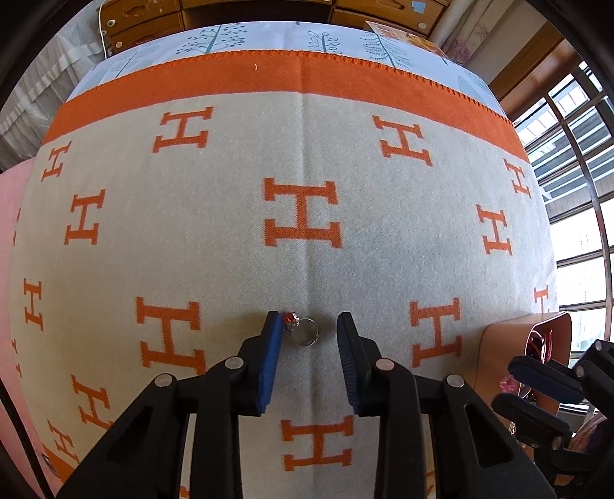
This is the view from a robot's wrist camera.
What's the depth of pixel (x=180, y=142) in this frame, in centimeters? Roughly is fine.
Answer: 14
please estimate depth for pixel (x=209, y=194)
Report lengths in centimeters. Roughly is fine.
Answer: 14
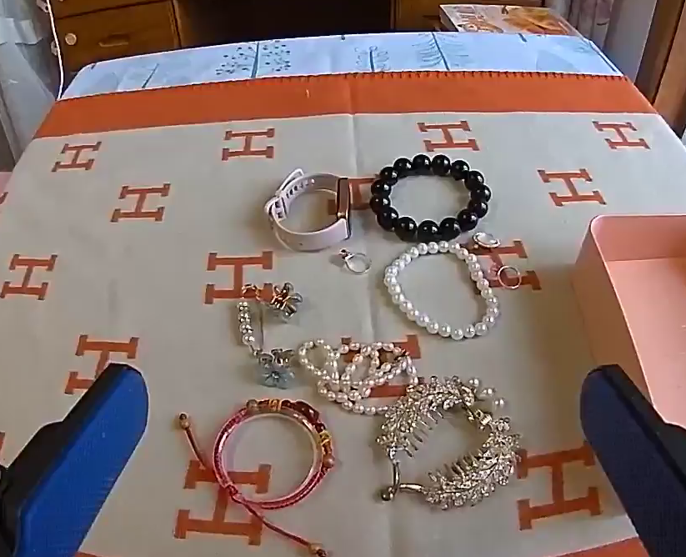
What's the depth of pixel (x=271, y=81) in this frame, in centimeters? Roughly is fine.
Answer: 50
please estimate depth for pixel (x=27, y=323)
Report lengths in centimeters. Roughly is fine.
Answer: 32
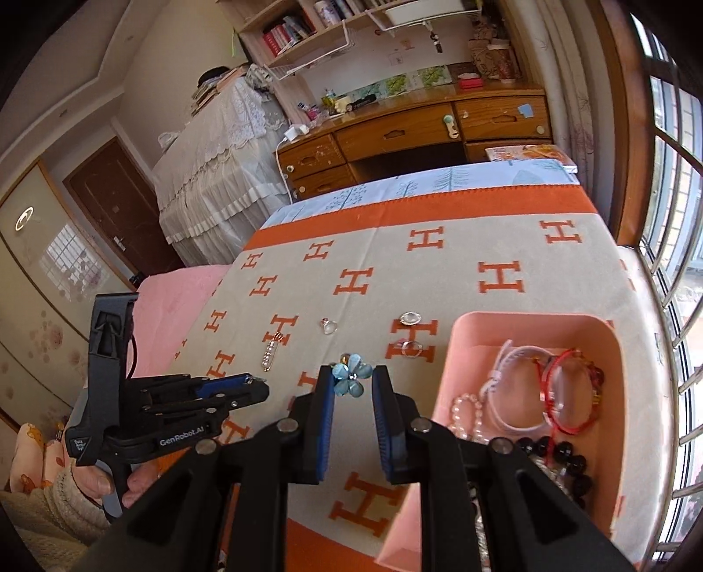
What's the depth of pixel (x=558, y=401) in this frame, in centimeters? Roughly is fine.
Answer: 13
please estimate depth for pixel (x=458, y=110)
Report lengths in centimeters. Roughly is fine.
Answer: 68
